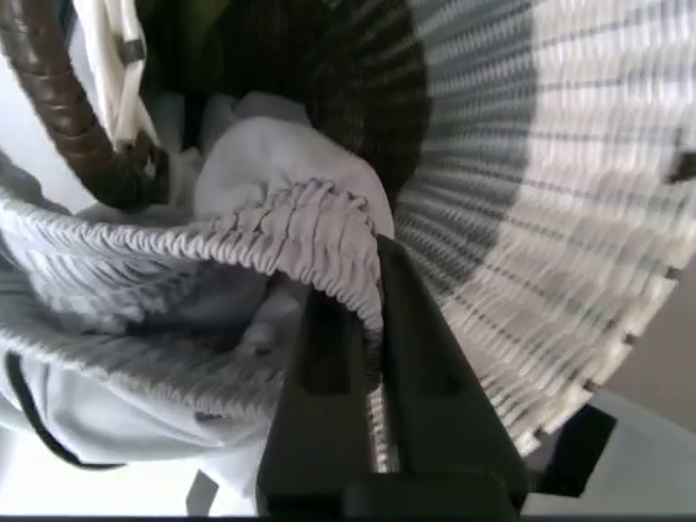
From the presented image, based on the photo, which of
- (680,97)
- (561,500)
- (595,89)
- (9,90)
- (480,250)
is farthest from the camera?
(561,500)

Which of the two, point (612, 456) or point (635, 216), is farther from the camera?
point (612, 456)

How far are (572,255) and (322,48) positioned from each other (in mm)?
387

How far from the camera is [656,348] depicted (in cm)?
77.8

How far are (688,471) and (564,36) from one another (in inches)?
34.80

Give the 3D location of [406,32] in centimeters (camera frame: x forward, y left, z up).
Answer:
(49.5, -6.1, 24.1)

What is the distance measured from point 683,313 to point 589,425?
1.147 ft

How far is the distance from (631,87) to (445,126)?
0.199 meters

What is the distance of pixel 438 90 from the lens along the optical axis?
48.8 centimetres

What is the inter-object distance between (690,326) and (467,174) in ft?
1.803

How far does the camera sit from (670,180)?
290 millimetres

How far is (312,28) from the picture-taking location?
0.539 metres

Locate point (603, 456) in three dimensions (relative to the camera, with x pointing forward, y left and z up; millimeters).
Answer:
(973, -521, -398)

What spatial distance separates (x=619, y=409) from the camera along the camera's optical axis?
799 mm

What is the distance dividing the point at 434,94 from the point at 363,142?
0.382 feet

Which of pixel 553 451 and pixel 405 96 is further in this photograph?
pixel 553 451

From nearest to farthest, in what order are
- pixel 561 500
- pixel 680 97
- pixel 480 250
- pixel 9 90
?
pixel 680 97, pixel 480 250, pixel 9 90, pixel 561 500

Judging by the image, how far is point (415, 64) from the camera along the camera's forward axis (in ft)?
1.651

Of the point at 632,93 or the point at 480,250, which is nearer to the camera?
the point at 632,93

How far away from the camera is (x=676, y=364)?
0.753 meters

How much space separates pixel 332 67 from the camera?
573mm

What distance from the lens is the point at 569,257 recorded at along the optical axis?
1.110ft

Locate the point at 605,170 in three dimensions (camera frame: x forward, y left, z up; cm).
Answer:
(32.7, -17.6, 6.2)
